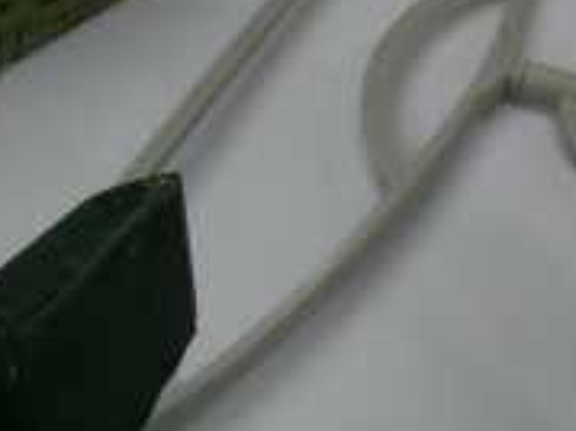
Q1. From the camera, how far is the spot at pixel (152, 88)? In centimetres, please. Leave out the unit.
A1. 29.0

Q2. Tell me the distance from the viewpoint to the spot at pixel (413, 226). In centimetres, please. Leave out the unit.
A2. 21.9

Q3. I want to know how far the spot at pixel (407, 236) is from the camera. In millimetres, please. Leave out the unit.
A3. 218

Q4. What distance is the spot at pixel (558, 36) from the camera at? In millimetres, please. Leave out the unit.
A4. 247

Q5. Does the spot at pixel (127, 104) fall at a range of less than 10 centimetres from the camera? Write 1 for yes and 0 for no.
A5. 0

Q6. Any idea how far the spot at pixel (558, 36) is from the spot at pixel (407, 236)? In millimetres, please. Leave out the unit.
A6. 102

